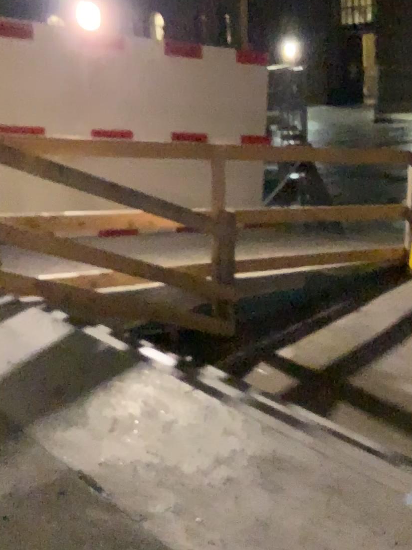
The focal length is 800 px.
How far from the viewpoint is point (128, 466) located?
2782 millimetres

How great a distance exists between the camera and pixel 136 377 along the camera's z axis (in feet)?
11.9

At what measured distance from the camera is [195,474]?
2688mm

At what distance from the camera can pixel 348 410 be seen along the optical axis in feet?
15.6

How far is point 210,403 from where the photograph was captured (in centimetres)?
326

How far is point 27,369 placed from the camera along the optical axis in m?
3.79

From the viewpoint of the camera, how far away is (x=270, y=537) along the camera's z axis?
2294mm

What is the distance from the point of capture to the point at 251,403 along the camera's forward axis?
11.0ft
